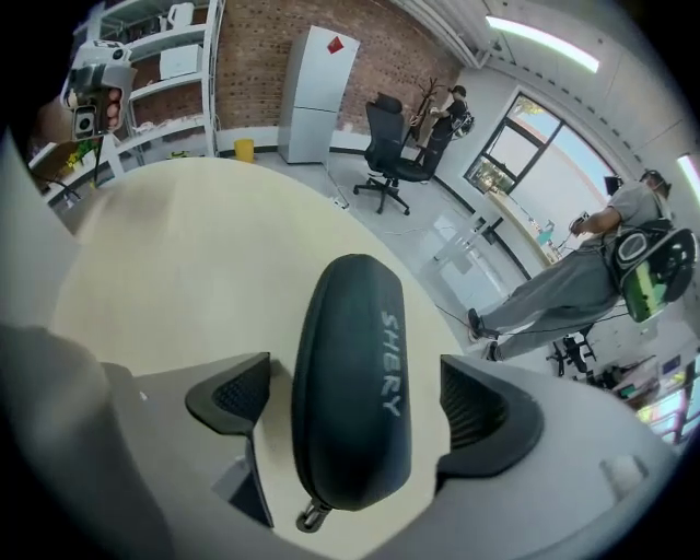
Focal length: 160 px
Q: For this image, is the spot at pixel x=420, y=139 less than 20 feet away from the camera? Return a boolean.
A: true
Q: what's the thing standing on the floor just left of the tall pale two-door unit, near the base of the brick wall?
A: a yellow bin or bucket
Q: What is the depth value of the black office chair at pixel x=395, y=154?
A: around 4.4 feet
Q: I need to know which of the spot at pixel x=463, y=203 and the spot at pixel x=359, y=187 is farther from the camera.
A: the spot at pixel x=463, y=203
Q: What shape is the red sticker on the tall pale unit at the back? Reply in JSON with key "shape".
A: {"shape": "diamond"}
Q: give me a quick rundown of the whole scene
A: A fisheye view from a gripper shows a dark zippered case between its two jaws, over a pale round-edged tabletop. Behind it is a workspace with a brick wall, white shelving, an office chair and a tall pale fridge-like unit. Two people are standing on the right side of the room, near a window.
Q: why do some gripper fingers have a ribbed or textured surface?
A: The texture adds grip so held objects are less likely to slip.
